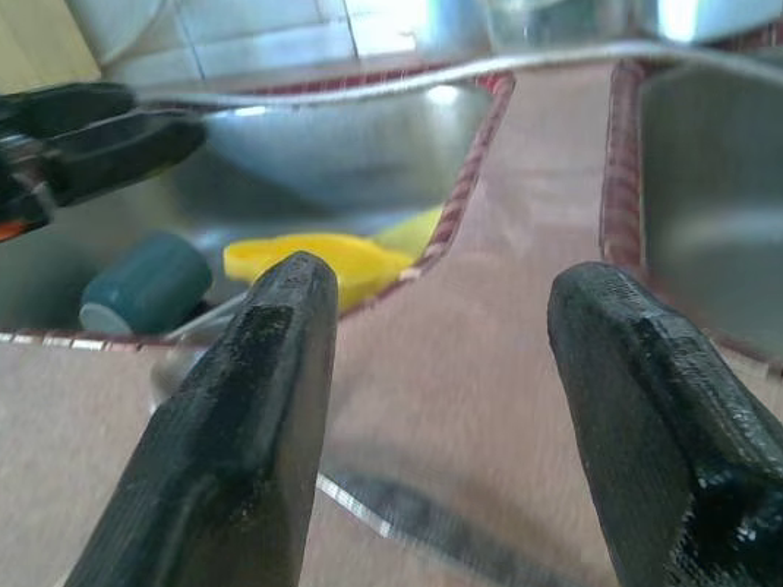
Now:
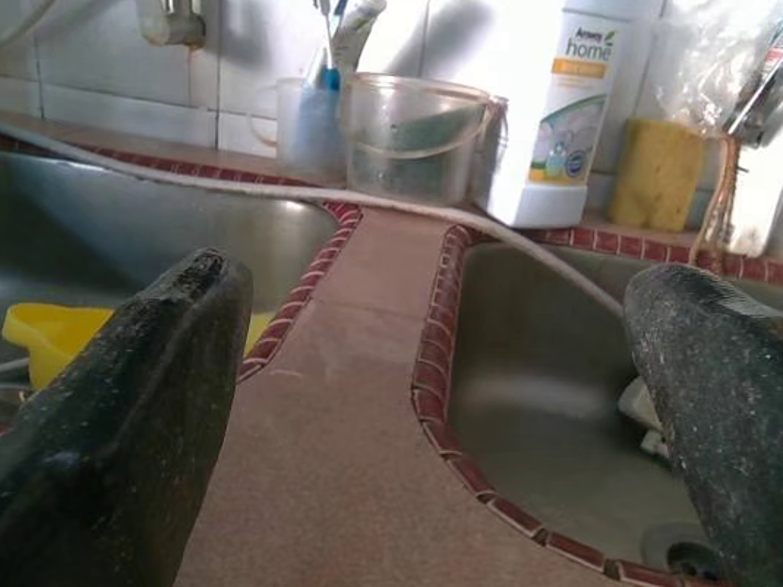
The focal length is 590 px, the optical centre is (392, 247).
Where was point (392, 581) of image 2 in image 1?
hidden
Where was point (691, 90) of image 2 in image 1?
out of view
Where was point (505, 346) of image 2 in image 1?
[708, 181]
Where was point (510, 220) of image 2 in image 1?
[688, 36]
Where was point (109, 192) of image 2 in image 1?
[274, 128]
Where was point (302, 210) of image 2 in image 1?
[452, 92]
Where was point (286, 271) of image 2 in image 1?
[450, 158]
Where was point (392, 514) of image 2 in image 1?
hidden
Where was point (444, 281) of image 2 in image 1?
[619, 125]
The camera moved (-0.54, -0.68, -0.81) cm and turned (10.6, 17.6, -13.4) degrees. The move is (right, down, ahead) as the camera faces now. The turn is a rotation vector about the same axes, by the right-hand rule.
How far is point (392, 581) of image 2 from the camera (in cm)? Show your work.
In image 1: hidden, so can't triangulate
Depth by eye ≈ 16.1 cm
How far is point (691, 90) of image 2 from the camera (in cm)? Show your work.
In image 1: out of view, so can't triangulate
Depth by eye ≈ 44.1 cm
